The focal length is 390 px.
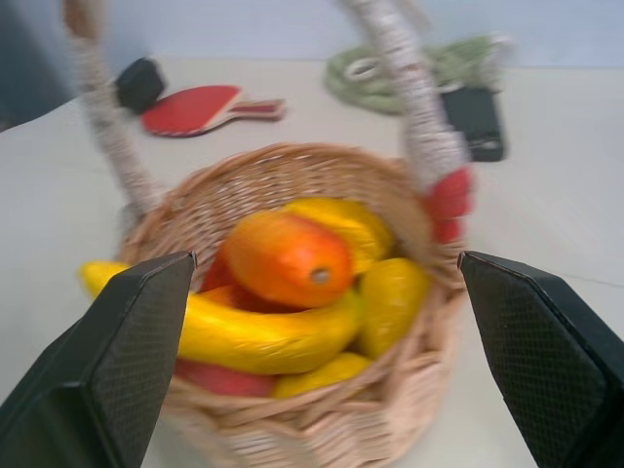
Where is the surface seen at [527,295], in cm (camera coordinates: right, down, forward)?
(4.2, 1.2, 7.1)

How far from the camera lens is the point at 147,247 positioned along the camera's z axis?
9.64 inches

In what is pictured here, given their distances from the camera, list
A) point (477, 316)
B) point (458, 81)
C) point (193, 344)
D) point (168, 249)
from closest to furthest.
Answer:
point (477, 316) < point (193, 344) < point (168, 249) < point (458, 81)

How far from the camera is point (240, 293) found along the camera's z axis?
240mm

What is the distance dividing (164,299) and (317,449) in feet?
0.351

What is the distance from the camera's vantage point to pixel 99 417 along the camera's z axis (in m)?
0.056

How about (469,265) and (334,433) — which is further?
(334,433)

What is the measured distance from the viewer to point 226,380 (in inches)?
7.78

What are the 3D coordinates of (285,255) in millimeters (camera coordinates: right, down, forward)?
(-11, 14, 214)

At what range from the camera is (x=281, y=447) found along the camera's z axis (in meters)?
0.151

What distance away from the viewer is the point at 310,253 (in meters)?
0.214

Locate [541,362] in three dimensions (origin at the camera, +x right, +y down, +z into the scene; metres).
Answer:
(0.042, 0.023, 0.067)

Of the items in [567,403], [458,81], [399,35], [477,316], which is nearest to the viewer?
[567,403]

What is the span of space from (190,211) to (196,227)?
1.5 cm

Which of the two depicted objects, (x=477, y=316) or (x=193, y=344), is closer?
(x=477, y=316)

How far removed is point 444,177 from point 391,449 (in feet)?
0.436

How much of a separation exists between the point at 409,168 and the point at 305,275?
86mm

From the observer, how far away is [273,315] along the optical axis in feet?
0.694

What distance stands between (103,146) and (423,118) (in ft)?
0.550

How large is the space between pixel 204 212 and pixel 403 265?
0.481 ft

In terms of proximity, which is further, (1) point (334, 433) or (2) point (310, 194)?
(2) point (310, 194)

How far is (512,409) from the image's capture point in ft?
0.252

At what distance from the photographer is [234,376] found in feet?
0.655
